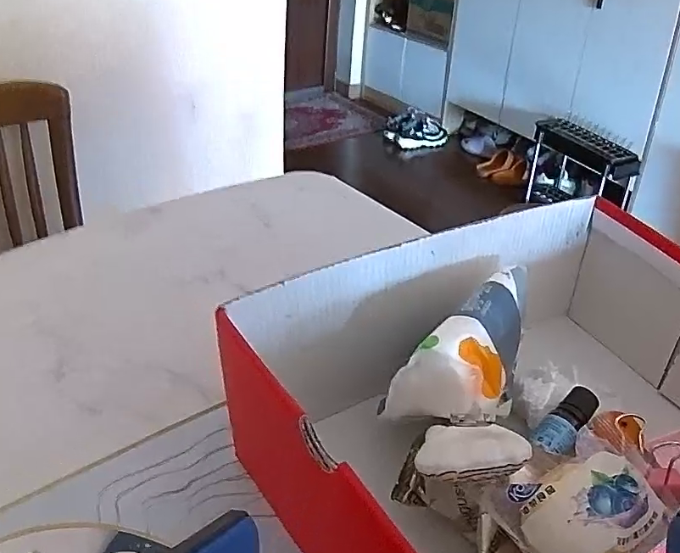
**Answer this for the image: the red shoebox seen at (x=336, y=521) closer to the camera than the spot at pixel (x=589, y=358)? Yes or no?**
yes

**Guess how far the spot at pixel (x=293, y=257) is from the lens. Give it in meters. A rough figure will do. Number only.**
0.55

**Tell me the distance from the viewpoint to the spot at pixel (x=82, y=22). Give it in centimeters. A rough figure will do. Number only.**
105

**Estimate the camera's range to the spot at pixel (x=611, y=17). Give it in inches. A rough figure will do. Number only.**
74

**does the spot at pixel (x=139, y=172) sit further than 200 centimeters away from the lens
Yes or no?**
no

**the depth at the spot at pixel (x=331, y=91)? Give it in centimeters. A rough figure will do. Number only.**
326

